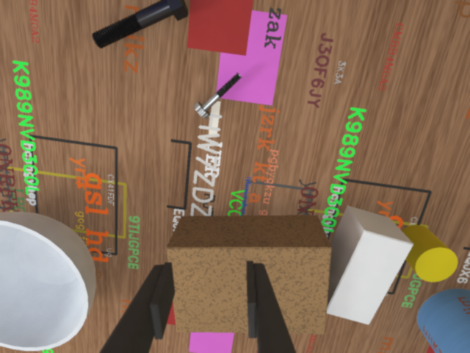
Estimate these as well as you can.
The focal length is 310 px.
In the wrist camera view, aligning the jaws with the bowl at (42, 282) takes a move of 6 inches to the left and 4 inches down.
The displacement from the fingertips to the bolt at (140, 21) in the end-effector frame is 2 inches to the left, 3 inches up and 5 inches forward.
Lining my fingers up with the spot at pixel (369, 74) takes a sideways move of 4 inches to the right.
